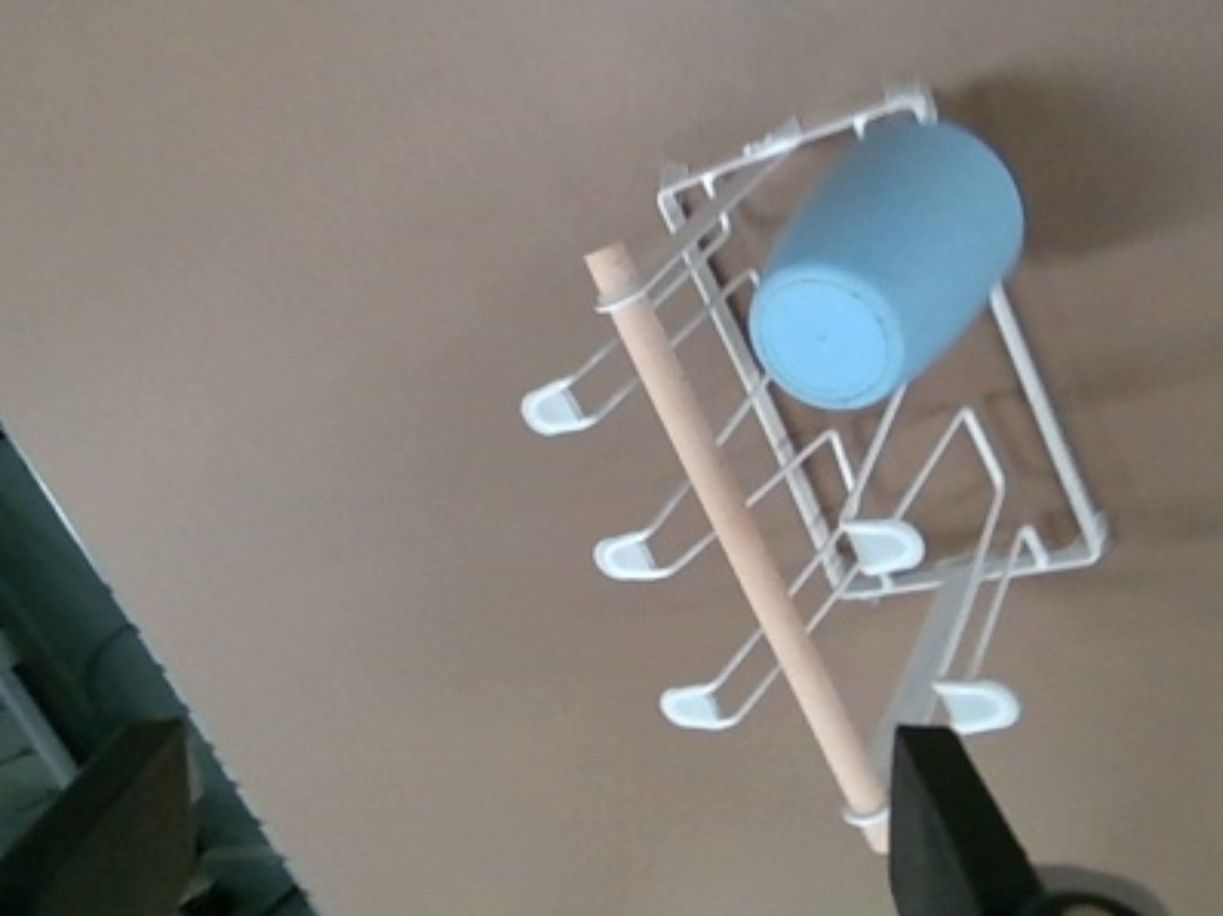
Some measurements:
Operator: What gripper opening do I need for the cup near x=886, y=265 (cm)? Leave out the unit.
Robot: 7
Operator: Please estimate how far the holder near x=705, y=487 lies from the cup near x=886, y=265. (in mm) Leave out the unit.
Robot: 97
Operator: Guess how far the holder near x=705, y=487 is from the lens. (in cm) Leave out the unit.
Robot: 41
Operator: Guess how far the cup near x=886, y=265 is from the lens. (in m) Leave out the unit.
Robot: 0.37
